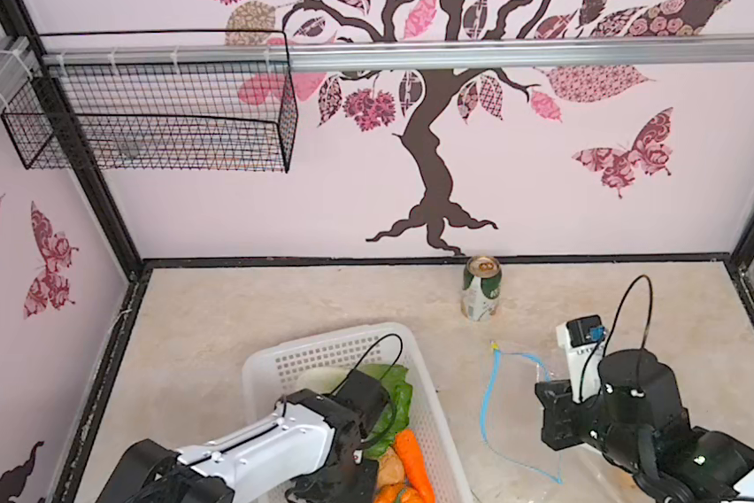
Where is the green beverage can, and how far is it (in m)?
(480, 287), 1.067 m
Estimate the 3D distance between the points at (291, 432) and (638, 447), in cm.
32.8
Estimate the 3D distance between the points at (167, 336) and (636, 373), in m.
0.84
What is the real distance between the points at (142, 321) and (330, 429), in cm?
66.1
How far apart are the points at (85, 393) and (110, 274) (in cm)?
23.3
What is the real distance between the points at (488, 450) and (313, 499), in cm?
23.2
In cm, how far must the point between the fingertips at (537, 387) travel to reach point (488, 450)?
10.4
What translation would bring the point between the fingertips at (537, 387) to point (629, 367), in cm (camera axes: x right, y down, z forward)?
4.9, -4.0, -19.9
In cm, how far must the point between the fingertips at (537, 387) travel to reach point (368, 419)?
21.9
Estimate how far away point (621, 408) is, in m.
0.62
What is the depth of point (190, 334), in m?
1.14
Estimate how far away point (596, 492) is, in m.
0.94
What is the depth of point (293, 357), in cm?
99.0
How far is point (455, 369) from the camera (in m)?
1.08
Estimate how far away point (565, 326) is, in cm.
72.0
